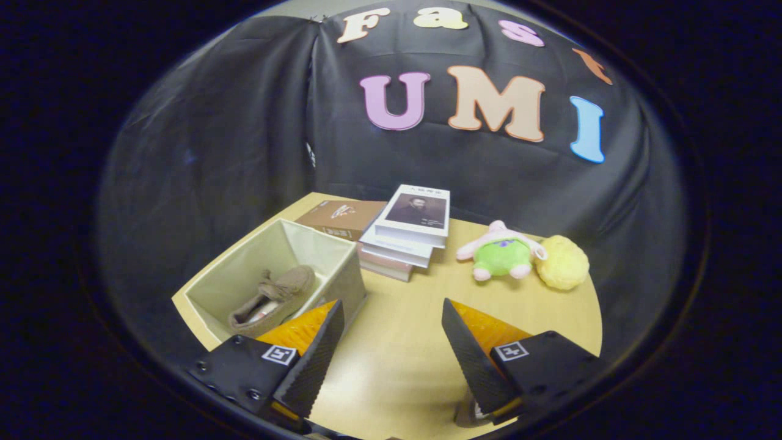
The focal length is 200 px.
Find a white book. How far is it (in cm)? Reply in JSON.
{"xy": [411, 220], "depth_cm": 47.5}
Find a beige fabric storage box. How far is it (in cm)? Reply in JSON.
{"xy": [281, 246], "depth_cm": 37.5}
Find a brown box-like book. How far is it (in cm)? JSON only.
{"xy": [340, 217], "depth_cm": 55.7}
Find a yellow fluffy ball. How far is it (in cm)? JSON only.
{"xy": [563, 271], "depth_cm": 35.7}
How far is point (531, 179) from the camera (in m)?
0.623
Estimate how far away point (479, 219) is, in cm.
82.1
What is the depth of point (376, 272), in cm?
46.3
